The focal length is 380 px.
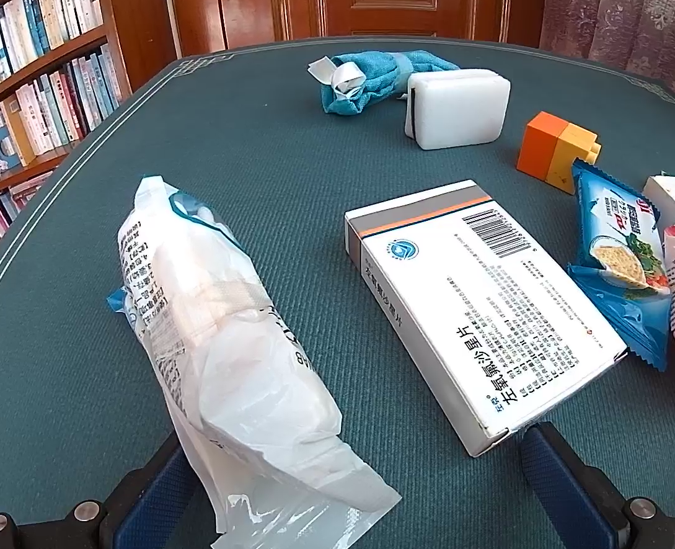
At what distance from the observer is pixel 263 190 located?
0.20 m

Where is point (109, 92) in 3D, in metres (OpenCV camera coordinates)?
(-0.525, -0.430, 0.691)

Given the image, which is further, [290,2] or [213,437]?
[290,2]

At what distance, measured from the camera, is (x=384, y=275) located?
0.13m

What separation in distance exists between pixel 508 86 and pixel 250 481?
23.7 cm

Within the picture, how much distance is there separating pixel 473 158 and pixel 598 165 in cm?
9.7

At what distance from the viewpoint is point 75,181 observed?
25.3cm

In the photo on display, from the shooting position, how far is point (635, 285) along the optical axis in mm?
114

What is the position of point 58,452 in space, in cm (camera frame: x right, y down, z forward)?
(-11.3, 6.5, 10.9)

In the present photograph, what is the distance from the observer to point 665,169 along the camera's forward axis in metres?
0.22

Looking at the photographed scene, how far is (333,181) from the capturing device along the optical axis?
0.20 meters

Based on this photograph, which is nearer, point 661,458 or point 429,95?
point 661,458

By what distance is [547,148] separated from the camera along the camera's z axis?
18.2 cm

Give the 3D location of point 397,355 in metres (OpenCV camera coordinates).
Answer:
(0.021, 0.028, 0.129)

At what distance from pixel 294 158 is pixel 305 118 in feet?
0.20

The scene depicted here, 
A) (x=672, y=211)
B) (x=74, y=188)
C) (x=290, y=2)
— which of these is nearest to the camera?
(x=672, y=211)

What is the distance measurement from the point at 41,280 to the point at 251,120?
18.6 centimetres

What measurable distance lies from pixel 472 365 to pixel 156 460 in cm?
9.2

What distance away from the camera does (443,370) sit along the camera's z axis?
0.340ft

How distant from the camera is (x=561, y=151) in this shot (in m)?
0.18

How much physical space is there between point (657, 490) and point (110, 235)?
11.25 inches

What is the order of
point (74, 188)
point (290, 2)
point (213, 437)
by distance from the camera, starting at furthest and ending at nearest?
point (290, 2) > point (74, 188) > point (213, 437)

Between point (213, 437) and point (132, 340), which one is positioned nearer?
point (213, 437)
